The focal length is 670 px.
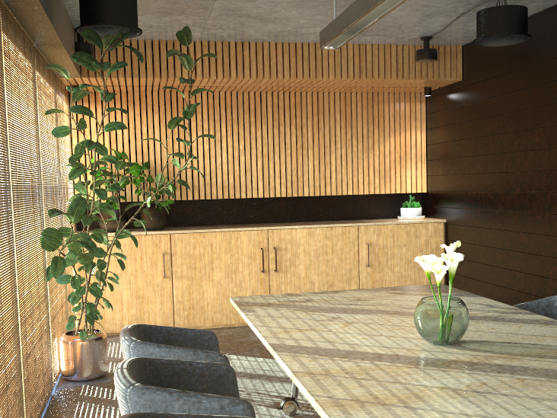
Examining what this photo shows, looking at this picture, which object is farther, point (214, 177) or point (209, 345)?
point (214, 177)

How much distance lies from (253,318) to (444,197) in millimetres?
5415

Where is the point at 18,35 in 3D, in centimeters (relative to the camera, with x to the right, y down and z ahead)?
(-195, -130, 518)

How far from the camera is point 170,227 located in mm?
9231

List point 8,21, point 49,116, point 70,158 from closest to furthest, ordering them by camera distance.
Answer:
1. point 8,21
2. point 70,158
3. point 49,116

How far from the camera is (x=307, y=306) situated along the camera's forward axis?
15.8 ft

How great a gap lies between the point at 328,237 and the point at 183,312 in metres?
2.10

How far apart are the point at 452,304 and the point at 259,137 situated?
6.05 m

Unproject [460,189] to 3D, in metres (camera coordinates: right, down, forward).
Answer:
(2.36, -0.26, 8.71)

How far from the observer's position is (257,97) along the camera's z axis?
30.2 feet

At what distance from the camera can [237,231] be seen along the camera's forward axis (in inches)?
339

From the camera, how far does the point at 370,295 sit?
17.2 ft

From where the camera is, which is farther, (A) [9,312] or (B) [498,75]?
(B) [498,75]

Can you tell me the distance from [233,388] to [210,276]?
4.92m

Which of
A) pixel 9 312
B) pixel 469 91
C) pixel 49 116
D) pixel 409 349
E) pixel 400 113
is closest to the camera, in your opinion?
pixel 409 349

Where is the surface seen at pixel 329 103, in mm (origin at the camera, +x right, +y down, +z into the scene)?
(707, -1460, 9464)

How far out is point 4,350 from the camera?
406 cm

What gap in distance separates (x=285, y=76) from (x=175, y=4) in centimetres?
207

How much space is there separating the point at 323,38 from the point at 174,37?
289 centimetres

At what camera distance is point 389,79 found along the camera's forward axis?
27.5 feet

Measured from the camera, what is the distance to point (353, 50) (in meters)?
8.33

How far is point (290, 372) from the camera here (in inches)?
124

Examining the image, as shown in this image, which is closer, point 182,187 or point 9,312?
point 9,312
